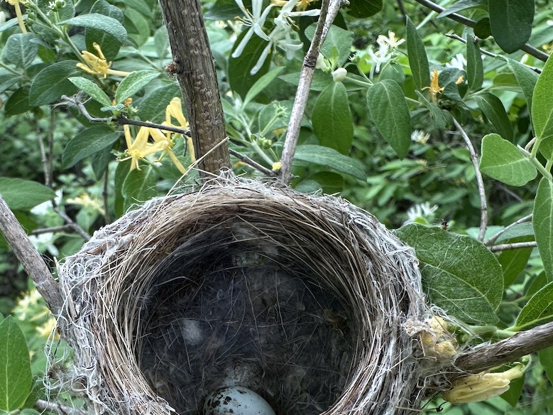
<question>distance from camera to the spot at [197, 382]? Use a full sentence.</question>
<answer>Seen from the camera, the spot at [197, 382] lies at a depth of 0.217 metres.</answer>
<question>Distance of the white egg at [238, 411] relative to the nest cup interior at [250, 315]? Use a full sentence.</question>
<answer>The 3D distance between the nest cup interior at [250, 315] and the white egg at [238, 411] comes to 0.028 metres.</answer>
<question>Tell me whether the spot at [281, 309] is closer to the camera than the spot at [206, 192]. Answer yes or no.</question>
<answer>No</answer>
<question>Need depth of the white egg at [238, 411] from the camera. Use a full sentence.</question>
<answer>In camera coordinates, the white egg at [238, 411] has a depth of 0.199 metres.</answer>
